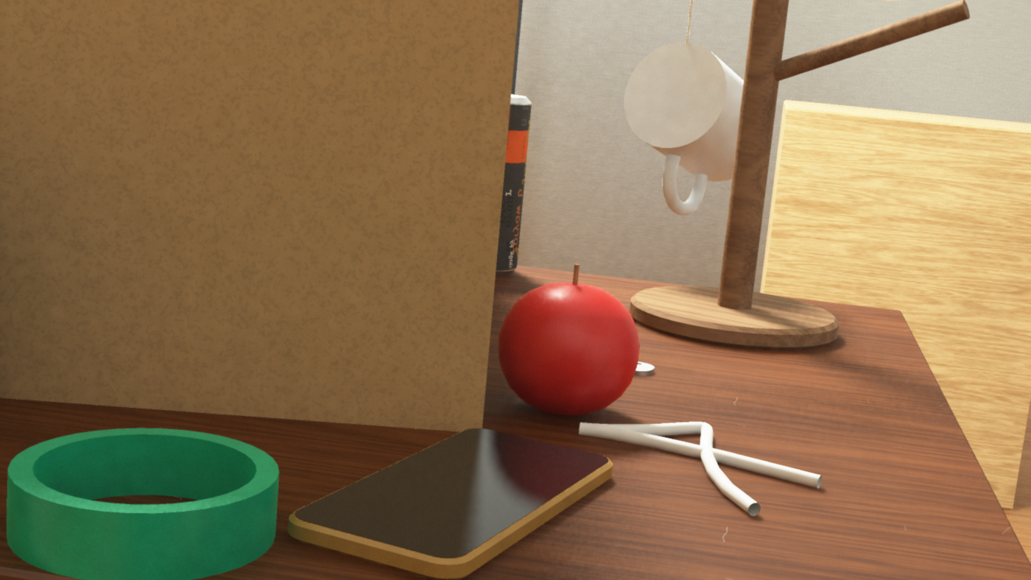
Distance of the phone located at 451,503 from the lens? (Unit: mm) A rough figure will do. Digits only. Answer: 528
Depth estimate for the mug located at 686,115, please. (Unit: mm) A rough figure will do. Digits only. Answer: 991
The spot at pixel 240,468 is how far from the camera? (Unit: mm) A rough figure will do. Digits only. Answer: 517
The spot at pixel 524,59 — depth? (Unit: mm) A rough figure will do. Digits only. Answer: 4118
